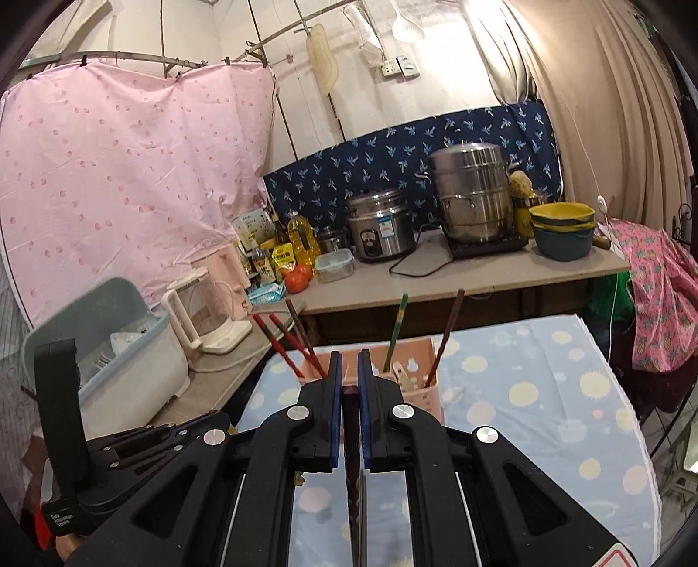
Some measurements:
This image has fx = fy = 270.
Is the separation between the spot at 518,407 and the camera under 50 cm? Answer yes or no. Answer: Yes
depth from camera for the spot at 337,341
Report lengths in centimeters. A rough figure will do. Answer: 102 cm
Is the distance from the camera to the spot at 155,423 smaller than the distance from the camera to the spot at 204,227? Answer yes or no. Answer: Yes
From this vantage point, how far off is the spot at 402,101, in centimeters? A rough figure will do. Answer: 105 cm
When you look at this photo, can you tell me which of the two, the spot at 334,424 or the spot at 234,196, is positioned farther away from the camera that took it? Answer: The spot at 234,196
